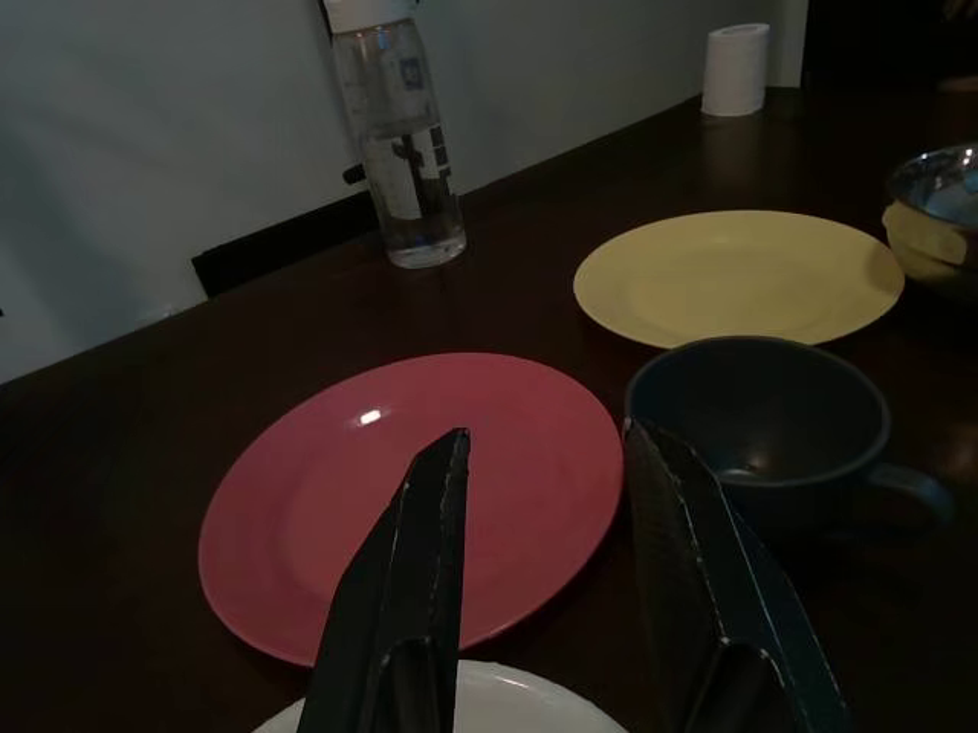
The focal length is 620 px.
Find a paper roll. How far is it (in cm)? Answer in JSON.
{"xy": [735, 77], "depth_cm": 74.9}
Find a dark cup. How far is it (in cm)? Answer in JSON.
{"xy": [783, 419], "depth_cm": 26.5}
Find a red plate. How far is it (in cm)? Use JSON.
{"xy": [303, 495], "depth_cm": 31.1}
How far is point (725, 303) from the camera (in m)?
0.408
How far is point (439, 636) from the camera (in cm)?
6.9
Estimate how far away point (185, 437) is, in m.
0.378
